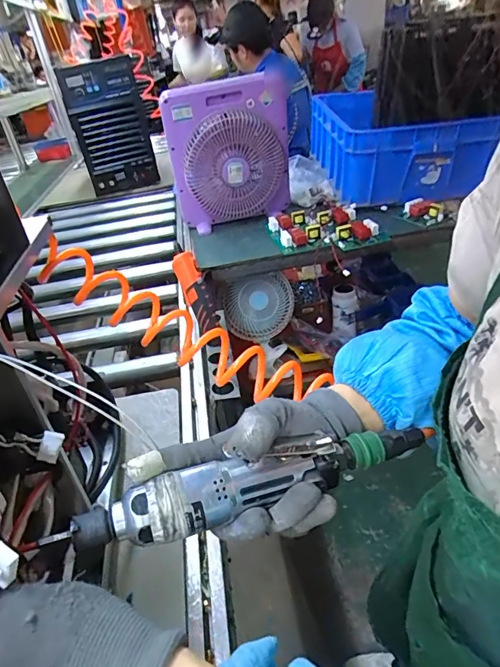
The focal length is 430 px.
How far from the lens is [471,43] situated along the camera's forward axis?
994 millimetres

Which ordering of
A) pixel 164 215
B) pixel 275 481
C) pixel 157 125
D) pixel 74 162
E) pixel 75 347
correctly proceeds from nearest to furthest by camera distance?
pixel 275 481
pixel 75 347
pixel 164 215
pixel 74 162
pixel 157 125

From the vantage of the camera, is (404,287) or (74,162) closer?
(404,287)

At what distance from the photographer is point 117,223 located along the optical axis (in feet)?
4.782

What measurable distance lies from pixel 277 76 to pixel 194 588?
1.167m

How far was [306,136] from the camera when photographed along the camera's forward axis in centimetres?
180.1

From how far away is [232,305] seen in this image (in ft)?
3.867

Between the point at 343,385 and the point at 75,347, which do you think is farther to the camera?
the point at 75,347

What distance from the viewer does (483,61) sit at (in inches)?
39.97

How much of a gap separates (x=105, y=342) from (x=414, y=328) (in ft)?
2.332

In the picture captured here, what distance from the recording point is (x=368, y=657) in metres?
0.927

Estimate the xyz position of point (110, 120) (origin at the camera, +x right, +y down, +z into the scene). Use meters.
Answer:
(-0.518, -0.786, 1.579)

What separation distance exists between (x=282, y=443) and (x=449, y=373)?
129 mm

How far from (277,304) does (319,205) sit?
30.9cm

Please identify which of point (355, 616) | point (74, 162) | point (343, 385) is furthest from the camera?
point (74, 162)

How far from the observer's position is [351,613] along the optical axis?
104.4 centimetres

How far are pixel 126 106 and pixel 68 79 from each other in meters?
0.223

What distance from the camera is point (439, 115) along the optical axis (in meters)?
1.067

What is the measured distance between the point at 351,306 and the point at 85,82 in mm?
1150

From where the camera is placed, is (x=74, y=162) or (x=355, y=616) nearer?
(x=355, y=616)

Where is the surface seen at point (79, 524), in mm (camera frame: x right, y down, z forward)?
(-106, 118, 254)

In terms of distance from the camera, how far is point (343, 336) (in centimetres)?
131.0

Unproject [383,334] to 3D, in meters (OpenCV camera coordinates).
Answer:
(0.113, 0.001, 0.371)
